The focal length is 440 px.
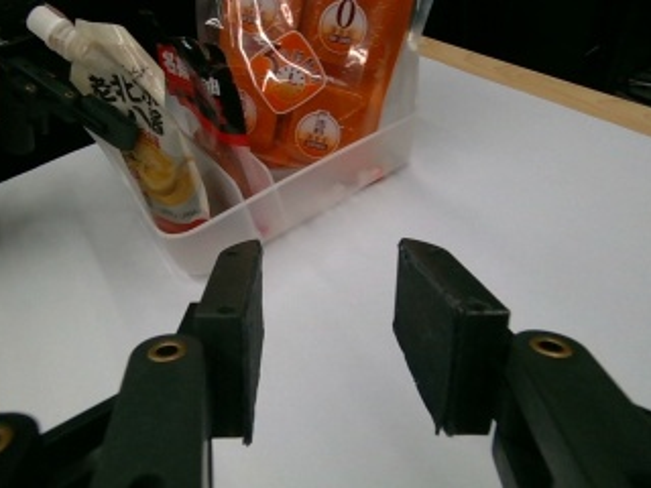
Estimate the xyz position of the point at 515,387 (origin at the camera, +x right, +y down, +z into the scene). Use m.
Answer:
(0.028, 0.021, 0.067)

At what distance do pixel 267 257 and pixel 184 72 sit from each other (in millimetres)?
142

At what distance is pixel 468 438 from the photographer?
0.221 m

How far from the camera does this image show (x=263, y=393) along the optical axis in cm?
24.9

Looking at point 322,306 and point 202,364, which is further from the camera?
point 322,306

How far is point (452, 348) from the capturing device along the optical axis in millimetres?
74

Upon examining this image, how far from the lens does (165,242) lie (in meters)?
0.282

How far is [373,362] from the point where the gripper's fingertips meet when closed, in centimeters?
15.7

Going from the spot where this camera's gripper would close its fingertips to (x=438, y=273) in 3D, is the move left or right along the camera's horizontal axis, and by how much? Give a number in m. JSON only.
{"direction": "right", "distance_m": 0.021}

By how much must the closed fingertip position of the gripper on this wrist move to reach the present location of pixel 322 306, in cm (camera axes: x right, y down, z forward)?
(-0.3, 3.4, 17.4)

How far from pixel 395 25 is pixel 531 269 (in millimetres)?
194

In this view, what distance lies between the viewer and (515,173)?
1.172 ft

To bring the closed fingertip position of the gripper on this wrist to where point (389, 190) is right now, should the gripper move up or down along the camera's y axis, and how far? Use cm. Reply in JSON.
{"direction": "up", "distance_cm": 5.0}

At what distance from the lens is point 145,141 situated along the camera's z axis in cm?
28.3

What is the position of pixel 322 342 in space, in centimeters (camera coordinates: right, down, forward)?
(-0.2, 6.0, 26.8)

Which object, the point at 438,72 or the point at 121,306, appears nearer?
the point at 121,306

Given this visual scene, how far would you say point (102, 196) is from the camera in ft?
1.321

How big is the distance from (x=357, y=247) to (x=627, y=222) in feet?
0.588

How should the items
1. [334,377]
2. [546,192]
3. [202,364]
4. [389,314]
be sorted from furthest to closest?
[546,192], [389,314], [334,377], [202,364]

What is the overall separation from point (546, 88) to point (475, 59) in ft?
0.339

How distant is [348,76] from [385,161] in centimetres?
7.1

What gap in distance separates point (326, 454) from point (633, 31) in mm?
1680

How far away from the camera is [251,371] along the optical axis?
0.077 metres

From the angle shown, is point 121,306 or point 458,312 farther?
point 121,306

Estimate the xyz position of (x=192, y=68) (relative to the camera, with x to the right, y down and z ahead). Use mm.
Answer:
(-82, -108, 266)

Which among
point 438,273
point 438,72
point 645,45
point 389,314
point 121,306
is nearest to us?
point 438,273

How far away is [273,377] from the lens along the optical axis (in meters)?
0.255
